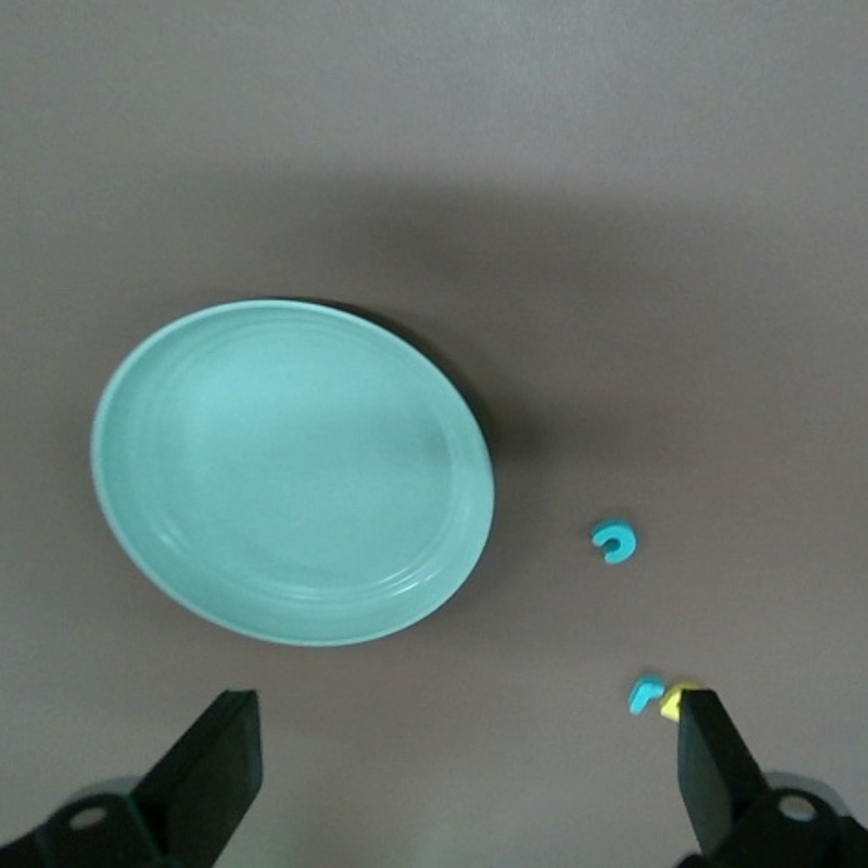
| Image up/down needed from the gripper's centerline for the green plate @ (292, 469) | Up. |
| the green plate @ (292, 469) left-right relation to gripper | Left. |
| measured depth of the green plate @ (292, 469) | 37.6 cm. |
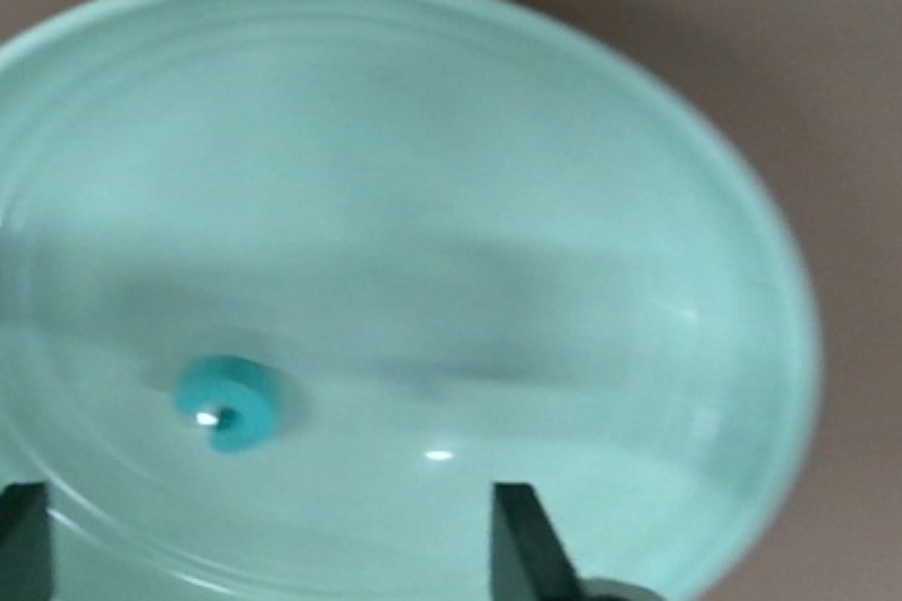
| Image up/down needed from the gripper's centerline for the green plate @ (499, 197) | Up. |
| the green plate @ (499, 197) left-right relation to gripper | Right. |
| measured depth of the green plate @ (499, 197) | 17.6 cm. |
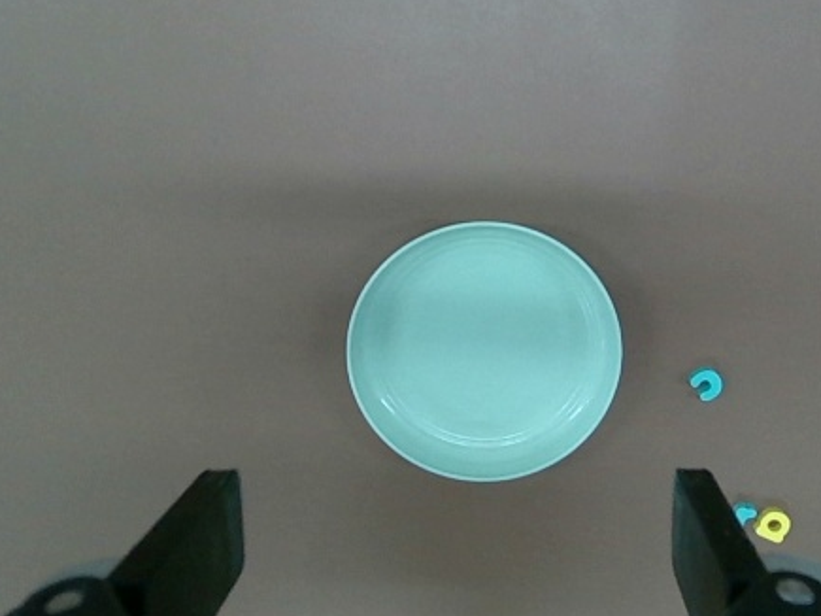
| measured depth of the green plate @ (484, 348) | 54.7 cm. |
